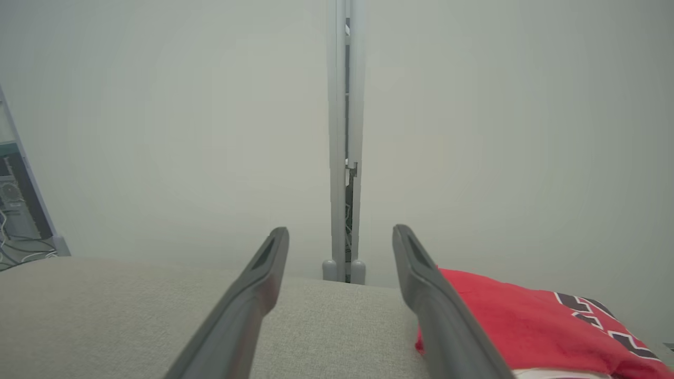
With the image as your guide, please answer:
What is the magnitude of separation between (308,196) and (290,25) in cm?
36.4

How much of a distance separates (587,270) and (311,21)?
0.816 m

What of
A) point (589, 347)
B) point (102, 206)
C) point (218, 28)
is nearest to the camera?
point (589, 347)

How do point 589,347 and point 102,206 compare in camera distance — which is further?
point 102,206

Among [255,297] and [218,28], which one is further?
[218,28]

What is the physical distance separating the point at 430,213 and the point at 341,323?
0.379 meters

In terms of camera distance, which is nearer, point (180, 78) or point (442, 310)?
point (442, 310)

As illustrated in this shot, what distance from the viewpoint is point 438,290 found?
77mm

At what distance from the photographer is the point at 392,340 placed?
29.4 cm

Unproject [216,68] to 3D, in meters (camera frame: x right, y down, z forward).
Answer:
(-0.272, -0.321, 0.577)

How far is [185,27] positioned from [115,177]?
0.448 meters

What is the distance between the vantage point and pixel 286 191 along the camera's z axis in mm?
648

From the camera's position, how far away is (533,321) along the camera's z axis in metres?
0.219

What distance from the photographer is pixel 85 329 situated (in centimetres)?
31.8

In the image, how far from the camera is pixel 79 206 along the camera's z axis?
766 mm

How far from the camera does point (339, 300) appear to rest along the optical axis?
36.7 centimetres

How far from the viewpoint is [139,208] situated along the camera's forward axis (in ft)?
2.405

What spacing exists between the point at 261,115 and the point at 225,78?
112 mm

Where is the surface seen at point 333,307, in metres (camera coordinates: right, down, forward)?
(-0.005, 0.131, 0.351)

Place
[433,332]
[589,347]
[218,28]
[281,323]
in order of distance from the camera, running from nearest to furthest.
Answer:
[433,332] < [589,347] < [281,323] < [218,28]

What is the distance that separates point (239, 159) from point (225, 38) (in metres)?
0.260

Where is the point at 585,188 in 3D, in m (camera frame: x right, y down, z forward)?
(0.515, -0.046, 0.523)

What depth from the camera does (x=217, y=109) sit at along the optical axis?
23.93 inches
